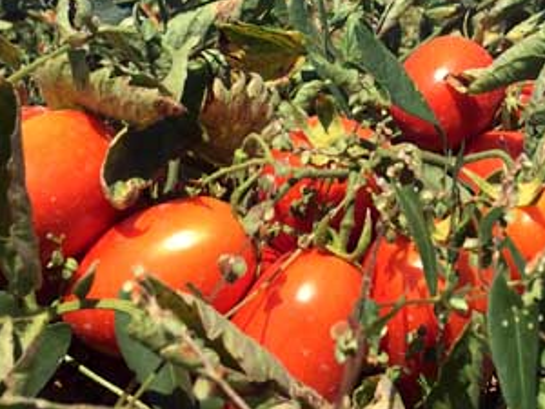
> distance camera the cluster of tomatoes seen at <278, 255>
Round it.
24 inches, roughly.
> Can you tell how far the ripe tomato seen at <164, 259> is from the camera? Round it.
22 inches from the camera.
> Along the viewing direction, how far away is point <387, 253>? Round it.
About 23 inches from the camera.
